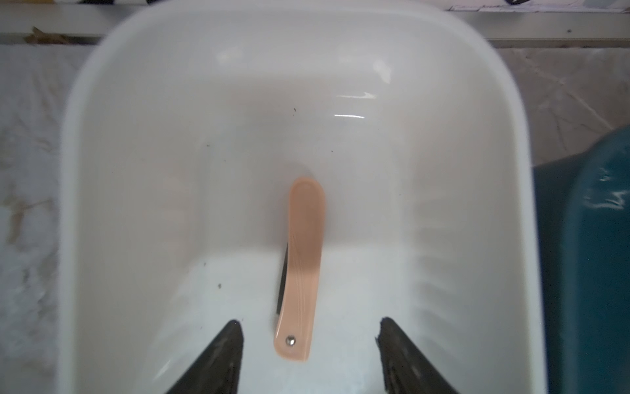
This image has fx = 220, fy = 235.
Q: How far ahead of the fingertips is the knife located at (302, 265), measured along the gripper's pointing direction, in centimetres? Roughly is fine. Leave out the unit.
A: 3
